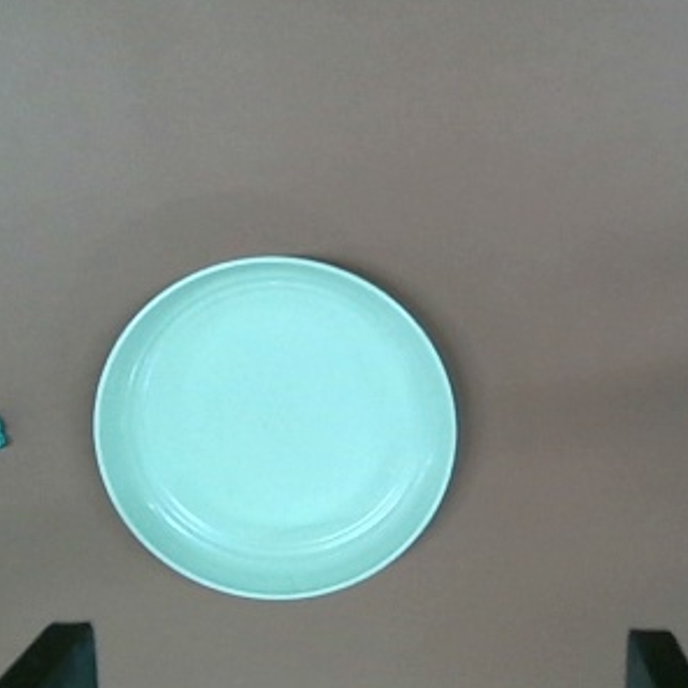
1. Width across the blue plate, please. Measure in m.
0.198 metres
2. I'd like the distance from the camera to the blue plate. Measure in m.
0.519 metres
